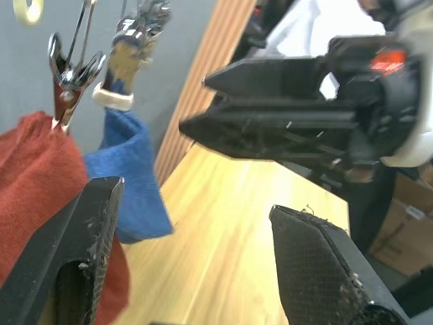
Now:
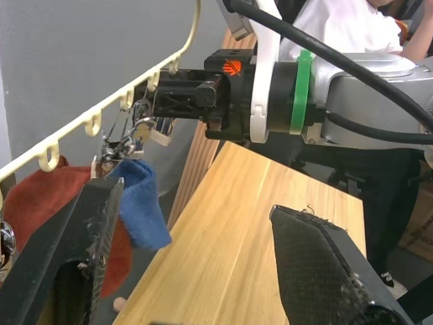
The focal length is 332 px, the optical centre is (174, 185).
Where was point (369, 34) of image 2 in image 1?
hidden
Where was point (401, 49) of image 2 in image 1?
hidden
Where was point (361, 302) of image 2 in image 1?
on the gripper
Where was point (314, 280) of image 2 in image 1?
on the gripper
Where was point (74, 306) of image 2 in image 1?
on the gripper
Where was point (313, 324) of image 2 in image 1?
on the gripper
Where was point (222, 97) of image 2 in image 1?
moved
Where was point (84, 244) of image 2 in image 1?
on the gripper
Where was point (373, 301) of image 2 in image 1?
on the gripper
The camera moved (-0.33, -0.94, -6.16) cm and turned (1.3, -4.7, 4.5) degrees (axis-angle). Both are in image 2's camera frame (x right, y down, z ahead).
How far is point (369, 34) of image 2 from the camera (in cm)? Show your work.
Match in image 1: hidden, so can't triangulate
Estimated depth ≈ 102.8 cm
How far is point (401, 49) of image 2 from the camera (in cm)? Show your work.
Match in image 1: hidden, so can't triangulate
Estimated depth ≈ 104.9 cm
